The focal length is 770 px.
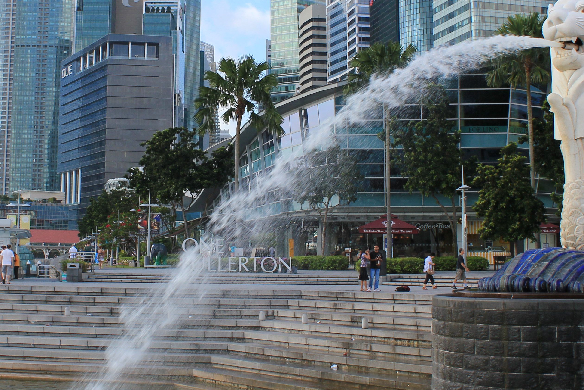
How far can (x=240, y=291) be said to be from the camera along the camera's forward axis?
75.9 ft

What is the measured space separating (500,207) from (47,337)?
23237 millimetres

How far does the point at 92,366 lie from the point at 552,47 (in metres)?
13.3

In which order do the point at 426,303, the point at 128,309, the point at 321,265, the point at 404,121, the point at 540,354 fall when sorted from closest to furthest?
1. the point at 540,354
2. the point at 426,303
3. the point at 128,309
4. the point at 321,265
5. the point at 404,121

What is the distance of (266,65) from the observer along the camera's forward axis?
1690 inches

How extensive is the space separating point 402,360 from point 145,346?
274 inches

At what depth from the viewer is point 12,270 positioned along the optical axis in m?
26.8

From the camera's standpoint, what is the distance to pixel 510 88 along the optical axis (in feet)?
156

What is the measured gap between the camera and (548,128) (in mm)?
47490

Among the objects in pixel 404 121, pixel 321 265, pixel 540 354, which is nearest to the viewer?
pixel 540 354

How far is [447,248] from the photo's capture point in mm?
55420

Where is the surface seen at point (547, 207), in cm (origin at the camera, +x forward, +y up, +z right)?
(5087, -74, 1631)

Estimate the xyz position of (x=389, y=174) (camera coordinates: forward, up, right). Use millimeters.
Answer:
(41419, 1102, 5108)

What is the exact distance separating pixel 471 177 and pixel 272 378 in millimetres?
31306

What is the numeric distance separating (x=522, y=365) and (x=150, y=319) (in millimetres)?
11378

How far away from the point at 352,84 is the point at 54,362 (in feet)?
89.6

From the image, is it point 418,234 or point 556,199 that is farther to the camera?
point 418,234

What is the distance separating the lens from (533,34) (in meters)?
41.6

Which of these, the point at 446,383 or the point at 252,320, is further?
the point at 252,320

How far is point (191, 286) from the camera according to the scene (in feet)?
85.4

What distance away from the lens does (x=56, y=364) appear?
19.6m

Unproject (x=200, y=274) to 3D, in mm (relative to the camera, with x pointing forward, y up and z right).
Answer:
(31621, -3201, -3765)

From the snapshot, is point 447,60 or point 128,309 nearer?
point 128,309
